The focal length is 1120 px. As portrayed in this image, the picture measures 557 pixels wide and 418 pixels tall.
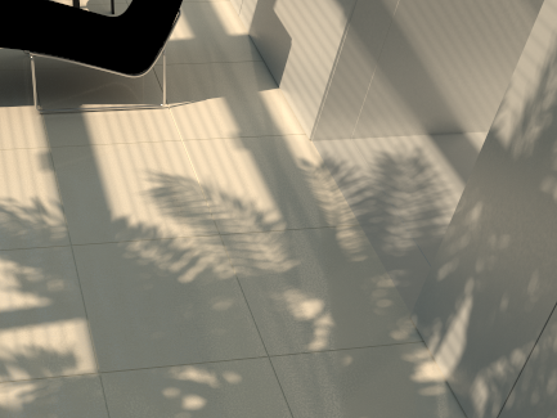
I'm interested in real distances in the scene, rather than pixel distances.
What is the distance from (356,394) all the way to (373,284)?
0.96m

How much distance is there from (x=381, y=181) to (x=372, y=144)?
0.48 m

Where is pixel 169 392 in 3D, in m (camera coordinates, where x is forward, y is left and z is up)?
(5.15, 0.51, -0.83)

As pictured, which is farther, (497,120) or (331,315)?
(331,315)

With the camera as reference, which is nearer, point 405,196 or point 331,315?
point 331,315

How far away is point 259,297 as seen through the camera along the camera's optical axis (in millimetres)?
5880

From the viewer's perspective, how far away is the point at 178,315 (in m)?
5.69

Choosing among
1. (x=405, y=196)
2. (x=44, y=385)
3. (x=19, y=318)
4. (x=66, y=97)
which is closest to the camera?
(x=44, y=385)

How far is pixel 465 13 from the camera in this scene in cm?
730

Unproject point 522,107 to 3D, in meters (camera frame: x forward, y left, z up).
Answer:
(5.14, -1.06, 0.42)

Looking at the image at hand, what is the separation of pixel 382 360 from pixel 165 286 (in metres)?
1.23

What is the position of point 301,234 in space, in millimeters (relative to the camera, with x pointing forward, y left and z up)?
(6454, -131, -149)

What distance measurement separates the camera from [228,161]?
7.14 m

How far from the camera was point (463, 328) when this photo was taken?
17.4ft

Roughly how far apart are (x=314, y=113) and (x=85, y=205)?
1674 millimetres

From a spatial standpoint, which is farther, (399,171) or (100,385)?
(399,171)

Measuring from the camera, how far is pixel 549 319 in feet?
15.3

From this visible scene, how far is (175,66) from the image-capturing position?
8.30m

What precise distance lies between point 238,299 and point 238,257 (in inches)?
15.6

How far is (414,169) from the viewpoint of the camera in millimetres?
7232

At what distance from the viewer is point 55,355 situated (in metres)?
5.33

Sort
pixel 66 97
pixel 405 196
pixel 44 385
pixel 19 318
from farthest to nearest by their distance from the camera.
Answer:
pixel 66 97
pixel 405 196
pixel 19 318
pixel 44 385

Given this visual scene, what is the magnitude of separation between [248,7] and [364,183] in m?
2.43
